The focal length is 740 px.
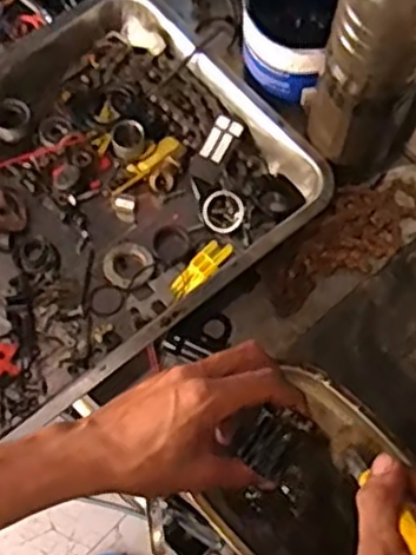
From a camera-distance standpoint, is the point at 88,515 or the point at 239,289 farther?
the point at 88,515

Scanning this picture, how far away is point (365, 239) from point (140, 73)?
0.257 metres

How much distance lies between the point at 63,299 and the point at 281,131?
23.9 cm

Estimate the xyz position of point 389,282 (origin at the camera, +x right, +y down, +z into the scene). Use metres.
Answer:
(0.160, 0.006, 0.662)

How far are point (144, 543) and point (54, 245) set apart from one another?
890mm

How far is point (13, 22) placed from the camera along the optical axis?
760 mm

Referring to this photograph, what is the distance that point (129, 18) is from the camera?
2.424 ft

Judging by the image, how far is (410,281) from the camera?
0.657 meters

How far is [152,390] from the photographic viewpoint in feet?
1.520

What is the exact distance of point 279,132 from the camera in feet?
2.238

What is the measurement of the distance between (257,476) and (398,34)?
0.995ft

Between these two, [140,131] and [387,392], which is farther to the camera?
[140,131]

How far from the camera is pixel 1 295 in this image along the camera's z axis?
63.3cm

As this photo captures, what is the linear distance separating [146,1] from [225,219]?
22.1 centimetres

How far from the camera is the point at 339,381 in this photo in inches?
24.64

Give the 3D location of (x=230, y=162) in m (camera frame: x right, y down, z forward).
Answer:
(0.020, -0.099, 0.694)

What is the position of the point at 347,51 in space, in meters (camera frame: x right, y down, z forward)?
(0.099, -0.155, 0.563)

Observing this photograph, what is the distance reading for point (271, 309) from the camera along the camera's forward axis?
65.8cm

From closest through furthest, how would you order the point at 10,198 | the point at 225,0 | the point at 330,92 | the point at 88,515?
1. the point at 330,92
2. the point at 10,198
3. the point at 225,0
4. the point at 88,515

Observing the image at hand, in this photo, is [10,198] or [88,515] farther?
[88,515]

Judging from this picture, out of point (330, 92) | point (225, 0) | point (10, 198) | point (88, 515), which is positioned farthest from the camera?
point (88, 515)

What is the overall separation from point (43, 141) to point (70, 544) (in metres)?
0.922

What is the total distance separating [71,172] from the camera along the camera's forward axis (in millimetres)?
684
